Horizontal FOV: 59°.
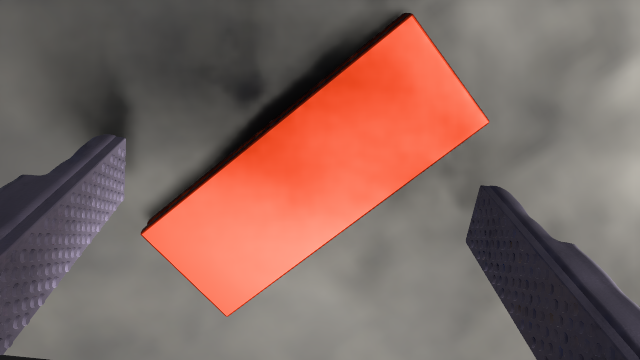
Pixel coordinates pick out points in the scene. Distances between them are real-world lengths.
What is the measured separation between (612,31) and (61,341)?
0.848ft

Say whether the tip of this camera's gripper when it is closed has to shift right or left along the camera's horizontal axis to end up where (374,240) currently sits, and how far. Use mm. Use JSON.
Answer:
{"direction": "right", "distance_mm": 29}

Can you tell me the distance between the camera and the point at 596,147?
0.225 m

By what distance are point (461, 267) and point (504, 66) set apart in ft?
0.283

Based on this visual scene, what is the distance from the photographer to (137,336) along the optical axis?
9.80 inches

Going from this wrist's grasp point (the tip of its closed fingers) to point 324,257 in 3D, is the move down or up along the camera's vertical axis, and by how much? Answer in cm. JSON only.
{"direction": "down", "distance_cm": 2.8}

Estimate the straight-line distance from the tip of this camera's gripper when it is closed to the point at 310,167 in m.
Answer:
0.009

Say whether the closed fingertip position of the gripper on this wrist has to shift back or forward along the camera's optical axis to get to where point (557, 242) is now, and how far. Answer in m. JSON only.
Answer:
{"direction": "back", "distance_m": 0.042}

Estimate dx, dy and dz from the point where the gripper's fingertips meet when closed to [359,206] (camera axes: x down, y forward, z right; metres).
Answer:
(0.006, 0.008, 0.021)

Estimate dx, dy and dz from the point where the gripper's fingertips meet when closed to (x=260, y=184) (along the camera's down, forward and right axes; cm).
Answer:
(-0.3, 0.3, -1.6)

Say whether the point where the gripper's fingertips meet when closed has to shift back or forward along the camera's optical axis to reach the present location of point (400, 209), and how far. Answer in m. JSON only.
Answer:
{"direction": "forward", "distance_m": 0.023}

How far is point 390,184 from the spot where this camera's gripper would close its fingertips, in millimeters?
33

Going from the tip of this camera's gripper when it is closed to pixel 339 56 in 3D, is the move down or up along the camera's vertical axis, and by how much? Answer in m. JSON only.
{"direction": "up", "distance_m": 0.050}

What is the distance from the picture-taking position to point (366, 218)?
0.762ft

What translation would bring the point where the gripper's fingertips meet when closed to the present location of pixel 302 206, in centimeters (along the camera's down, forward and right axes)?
(0.6, 0.7, 0.0)

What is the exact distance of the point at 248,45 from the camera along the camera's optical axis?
0.676 feet

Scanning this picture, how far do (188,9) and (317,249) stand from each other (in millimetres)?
102

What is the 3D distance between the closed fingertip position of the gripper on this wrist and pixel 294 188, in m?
0.006

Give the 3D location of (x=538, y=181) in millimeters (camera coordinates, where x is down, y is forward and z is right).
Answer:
(1, 229, 89)

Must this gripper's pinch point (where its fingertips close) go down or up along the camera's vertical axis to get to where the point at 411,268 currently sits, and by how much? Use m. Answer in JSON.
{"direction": "down", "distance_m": 0.034}
